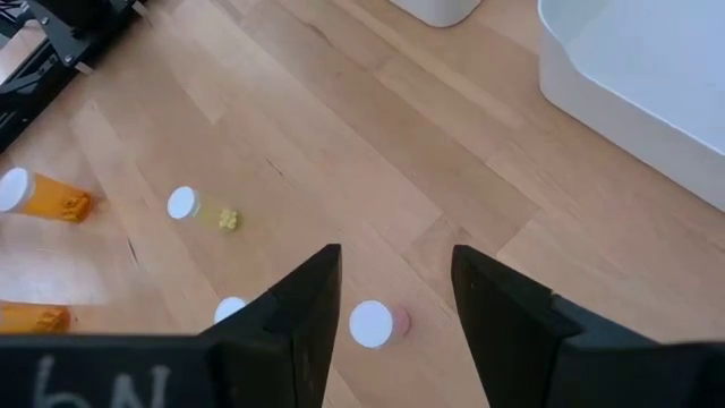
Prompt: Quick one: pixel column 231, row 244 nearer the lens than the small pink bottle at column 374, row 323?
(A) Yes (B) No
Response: B

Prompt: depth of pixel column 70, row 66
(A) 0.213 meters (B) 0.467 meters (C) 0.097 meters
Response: B

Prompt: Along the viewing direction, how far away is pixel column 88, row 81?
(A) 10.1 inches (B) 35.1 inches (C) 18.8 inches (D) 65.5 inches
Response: C

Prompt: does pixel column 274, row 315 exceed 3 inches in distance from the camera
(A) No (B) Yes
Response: A

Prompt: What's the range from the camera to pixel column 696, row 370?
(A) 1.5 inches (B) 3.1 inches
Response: A

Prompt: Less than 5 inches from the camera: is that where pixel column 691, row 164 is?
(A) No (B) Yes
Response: A

